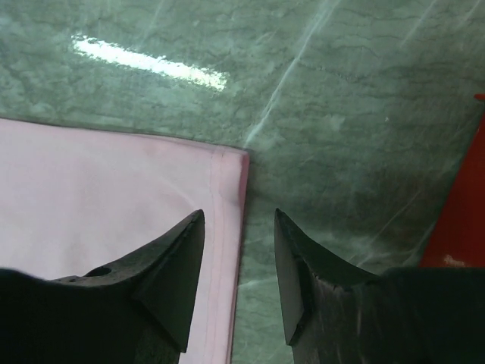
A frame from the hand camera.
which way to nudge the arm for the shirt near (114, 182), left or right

left

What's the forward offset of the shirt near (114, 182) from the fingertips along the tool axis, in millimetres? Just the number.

37

